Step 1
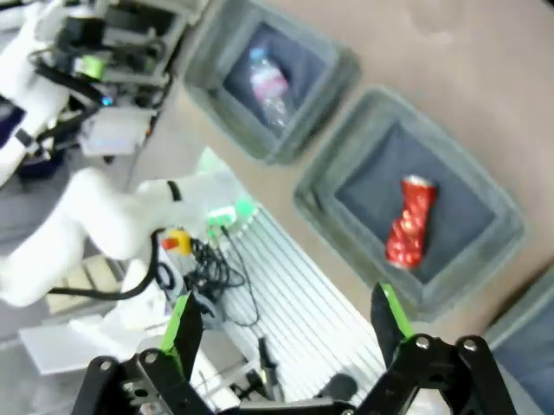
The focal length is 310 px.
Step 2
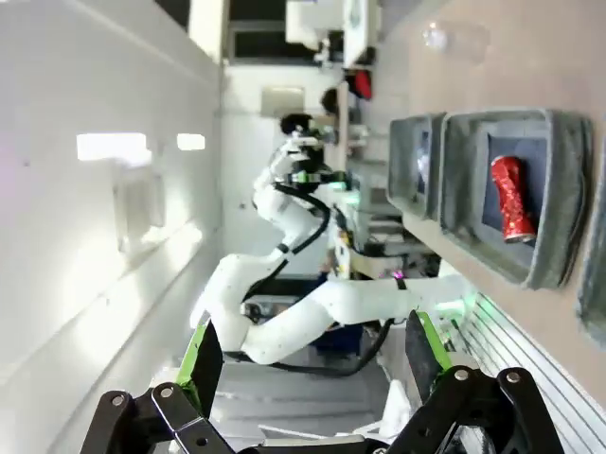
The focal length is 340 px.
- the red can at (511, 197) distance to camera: 42cm
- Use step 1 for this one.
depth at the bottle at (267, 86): 50cm
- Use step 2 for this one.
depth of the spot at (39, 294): 150cm
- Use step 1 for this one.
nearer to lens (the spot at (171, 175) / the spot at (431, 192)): The spot at (431, 192)
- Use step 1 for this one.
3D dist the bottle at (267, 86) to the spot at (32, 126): 47cm
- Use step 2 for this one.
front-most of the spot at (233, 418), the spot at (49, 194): The spot at (49, 194)
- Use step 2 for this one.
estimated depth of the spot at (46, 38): 131cm
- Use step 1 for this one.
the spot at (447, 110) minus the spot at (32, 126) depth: -9cm
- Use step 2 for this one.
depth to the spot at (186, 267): 399cm
